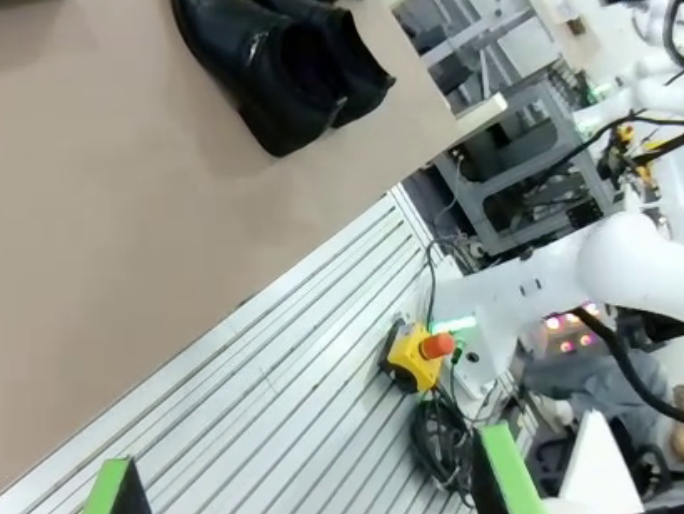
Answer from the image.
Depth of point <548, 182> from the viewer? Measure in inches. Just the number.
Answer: 111.4
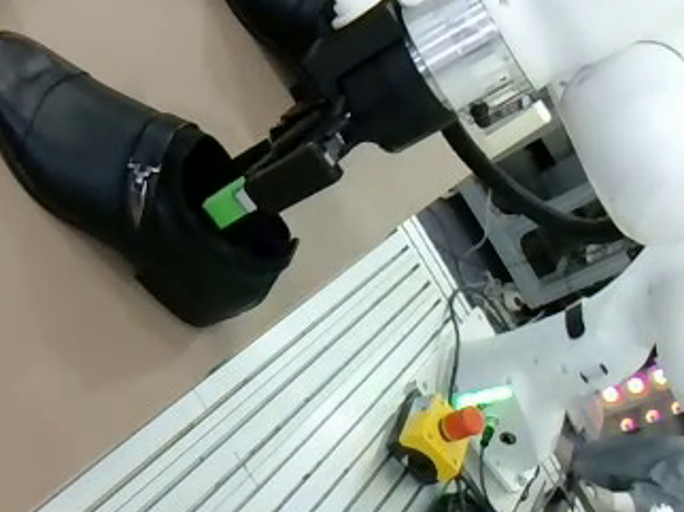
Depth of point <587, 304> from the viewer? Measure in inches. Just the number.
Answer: 36.5
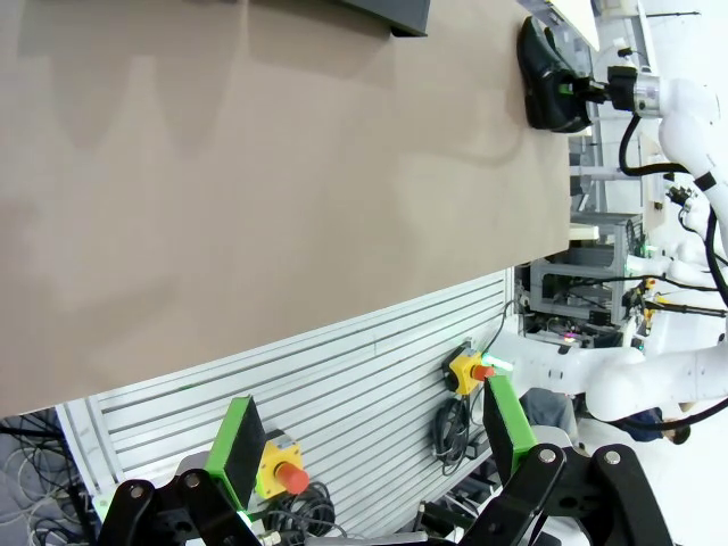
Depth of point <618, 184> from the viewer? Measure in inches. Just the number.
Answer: 138.7
